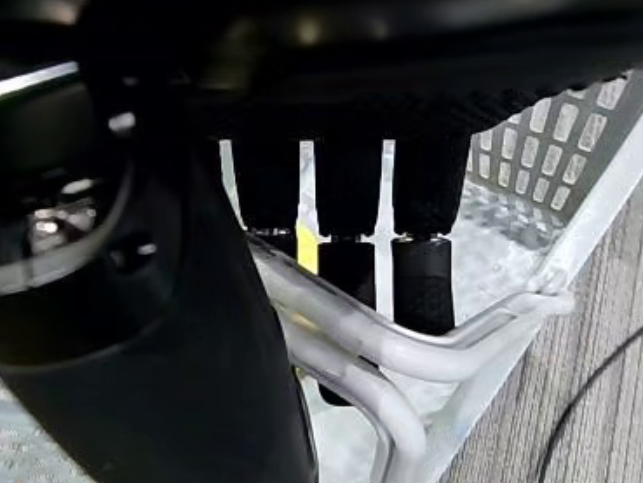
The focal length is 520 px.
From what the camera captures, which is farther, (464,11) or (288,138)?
(288,138)

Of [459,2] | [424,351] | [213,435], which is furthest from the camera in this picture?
[424,351]

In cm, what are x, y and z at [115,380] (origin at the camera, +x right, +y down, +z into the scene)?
(-2.5, 1.7, 6.2)

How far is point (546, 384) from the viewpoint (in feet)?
1.97

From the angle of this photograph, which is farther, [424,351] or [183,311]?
[424,351]

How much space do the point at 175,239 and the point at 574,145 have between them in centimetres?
32.4

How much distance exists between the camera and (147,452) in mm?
72

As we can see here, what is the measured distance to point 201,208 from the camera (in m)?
0.06

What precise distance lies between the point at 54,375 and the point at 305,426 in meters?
0.05

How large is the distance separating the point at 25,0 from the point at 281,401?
0.202 ft

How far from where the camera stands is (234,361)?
0.236 feet

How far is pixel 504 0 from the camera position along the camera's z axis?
55mm

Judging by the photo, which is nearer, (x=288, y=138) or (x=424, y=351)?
(x=288, y=138)

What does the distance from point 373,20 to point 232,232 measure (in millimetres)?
31

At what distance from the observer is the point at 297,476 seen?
0.310 feet

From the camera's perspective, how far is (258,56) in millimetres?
57

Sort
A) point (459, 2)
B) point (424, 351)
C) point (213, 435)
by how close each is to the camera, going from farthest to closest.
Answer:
point (424, 351) > point (213, 435) > point (459, 2)

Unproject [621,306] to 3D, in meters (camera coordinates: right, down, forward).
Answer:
(0.360, 0.079, 0.635)

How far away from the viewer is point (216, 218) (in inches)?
2.64

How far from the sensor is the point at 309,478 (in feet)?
0.33

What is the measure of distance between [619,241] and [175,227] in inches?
28.47

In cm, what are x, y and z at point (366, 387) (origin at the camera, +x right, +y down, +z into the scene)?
(1.0, 3.2, 11.1)

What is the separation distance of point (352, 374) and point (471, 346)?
0.110ft
